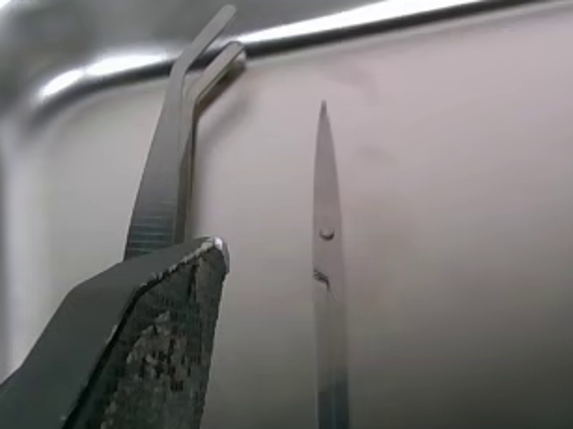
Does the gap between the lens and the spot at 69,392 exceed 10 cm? No.
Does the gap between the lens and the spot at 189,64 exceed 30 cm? No.
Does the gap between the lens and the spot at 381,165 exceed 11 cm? Yes.
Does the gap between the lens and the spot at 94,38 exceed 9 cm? Yes.
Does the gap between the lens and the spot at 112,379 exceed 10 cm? No.
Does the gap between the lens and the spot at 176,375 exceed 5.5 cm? Yes.
